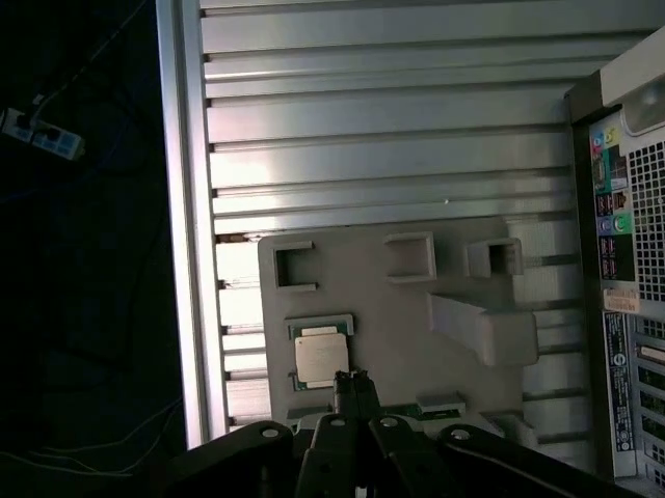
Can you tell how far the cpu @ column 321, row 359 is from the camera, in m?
0.337 metres
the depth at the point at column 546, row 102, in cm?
36.3 centimetres
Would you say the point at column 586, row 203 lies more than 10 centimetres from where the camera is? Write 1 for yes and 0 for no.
1
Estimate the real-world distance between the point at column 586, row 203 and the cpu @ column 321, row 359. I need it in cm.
26.0 centimetres
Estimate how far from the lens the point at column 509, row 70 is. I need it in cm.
36.3 centimetres
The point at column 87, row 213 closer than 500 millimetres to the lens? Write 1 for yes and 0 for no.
0
